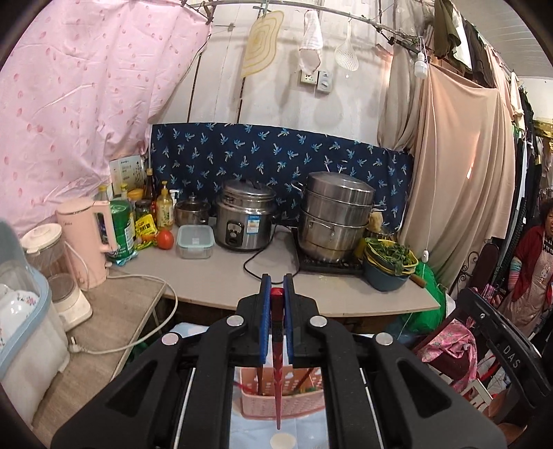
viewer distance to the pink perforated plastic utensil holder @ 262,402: 25.9 centimetres
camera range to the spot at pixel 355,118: 105.2 centimetres
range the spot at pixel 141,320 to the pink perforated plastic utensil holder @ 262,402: 35.3 centimetres
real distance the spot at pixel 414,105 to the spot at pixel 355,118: 36.9 centimetres
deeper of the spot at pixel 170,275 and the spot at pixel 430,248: The spot at pixel 430,248
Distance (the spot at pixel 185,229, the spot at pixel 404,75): 139.1 centimetres
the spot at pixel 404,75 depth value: 81.2 centimetres
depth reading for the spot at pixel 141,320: 41.1 centimetres
